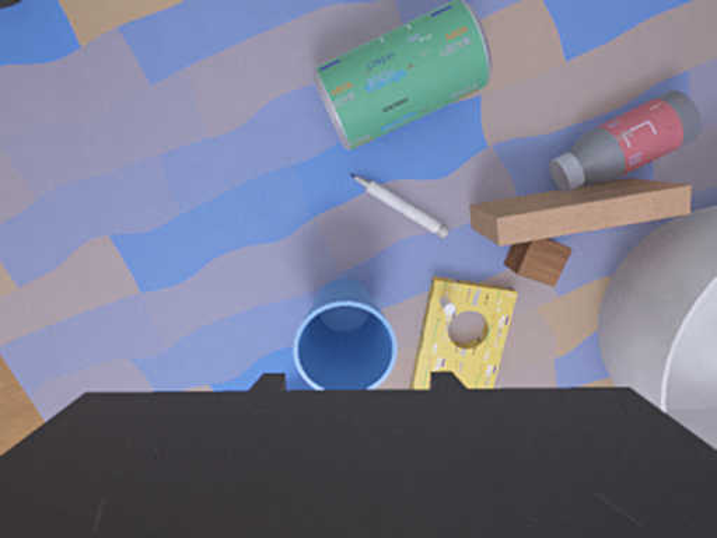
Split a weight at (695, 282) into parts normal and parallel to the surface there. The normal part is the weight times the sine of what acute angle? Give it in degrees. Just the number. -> 1
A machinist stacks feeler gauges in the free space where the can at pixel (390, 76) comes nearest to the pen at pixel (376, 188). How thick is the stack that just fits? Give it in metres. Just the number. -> 0.026
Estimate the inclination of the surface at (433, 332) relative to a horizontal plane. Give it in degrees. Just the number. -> 1
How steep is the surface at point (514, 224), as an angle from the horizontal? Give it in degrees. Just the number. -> 0
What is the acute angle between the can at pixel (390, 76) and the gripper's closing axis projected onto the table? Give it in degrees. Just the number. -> 24
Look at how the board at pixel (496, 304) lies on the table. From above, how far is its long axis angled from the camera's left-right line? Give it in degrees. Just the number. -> 81
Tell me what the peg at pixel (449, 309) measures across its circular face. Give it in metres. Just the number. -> 0.010
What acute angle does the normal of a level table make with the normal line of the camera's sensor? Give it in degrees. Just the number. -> 15
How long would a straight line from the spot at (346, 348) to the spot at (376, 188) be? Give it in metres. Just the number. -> 0.142
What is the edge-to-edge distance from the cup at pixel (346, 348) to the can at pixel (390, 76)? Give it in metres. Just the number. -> 0.110
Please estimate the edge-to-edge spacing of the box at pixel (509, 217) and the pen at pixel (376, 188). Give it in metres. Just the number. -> 0.021
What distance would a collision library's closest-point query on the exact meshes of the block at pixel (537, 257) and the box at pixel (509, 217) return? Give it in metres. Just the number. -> 0.007
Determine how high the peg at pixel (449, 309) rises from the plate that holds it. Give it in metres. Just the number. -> 0.022
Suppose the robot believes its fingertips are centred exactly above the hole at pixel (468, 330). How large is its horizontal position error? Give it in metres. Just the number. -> 0.146
